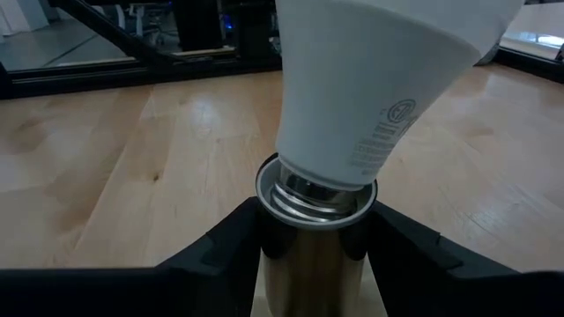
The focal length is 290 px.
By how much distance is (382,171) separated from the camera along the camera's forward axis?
0.734 ft

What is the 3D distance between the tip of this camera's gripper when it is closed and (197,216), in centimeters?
10.8

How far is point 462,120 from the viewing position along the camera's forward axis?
28.9 centimetres

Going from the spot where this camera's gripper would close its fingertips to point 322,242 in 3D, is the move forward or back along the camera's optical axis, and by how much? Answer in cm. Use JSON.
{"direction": "back", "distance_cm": 2.7}

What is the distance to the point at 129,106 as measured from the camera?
1.165 ft

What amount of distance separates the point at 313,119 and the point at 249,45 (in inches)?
15.59

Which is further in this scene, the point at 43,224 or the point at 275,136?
the point at 275,136

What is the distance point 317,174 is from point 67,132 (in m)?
0.331

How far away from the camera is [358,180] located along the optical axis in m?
0.077

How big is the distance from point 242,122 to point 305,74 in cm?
24.6

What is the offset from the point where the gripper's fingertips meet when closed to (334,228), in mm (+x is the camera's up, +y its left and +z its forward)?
(-1, -4, -29)

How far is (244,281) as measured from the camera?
7.9 centimetres

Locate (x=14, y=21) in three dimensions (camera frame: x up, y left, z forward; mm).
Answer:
(1619, 3141, 3336)

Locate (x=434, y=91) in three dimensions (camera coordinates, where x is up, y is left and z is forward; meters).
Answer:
(0.015, -0.034, 0.064)

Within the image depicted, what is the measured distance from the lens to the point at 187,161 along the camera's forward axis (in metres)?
0.247

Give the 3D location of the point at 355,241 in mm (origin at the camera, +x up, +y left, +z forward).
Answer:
(-25, -22, 88)

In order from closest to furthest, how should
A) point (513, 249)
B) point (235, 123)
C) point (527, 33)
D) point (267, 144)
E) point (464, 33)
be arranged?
point (464, 33) → point (513, 249) → point (267, 144) → point (235, 123) → point (527, 33)

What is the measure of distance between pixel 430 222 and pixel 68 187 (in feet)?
0.869

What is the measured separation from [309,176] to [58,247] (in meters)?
0.181

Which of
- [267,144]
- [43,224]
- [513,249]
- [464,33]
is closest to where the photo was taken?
[464,33]

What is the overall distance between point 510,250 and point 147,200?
232 mm

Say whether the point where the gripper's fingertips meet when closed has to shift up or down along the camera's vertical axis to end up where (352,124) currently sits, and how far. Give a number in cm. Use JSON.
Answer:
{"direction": "up", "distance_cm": 2.7}

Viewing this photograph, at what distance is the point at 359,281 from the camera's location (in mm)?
102

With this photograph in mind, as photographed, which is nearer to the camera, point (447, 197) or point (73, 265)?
point (73, 265)

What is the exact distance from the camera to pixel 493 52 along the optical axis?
417mm

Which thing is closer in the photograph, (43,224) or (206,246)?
(206,246)

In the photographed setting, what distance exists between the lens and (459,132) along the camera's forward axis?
269 millimetres
